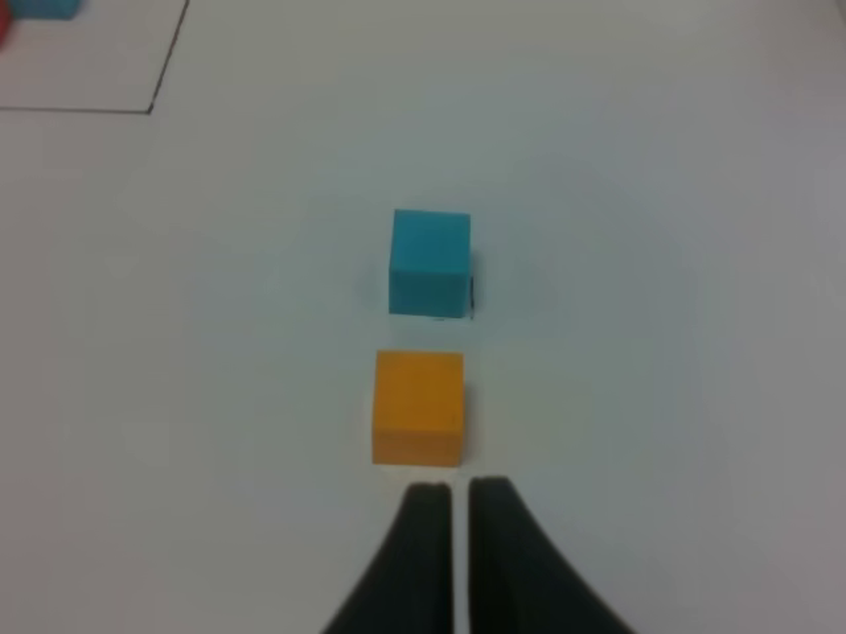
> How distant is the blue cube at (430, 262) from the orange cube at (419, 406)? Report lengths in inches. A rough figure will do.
3 inches
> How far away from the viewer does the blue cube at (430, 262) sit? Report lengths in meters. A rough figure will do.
About 0.41 meters from the camera.
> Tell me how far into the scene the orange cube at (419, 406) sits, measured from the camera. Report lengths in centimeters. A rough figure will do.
About 36 centimeters.
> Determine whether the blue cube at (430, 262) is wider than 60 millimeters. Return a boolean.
False
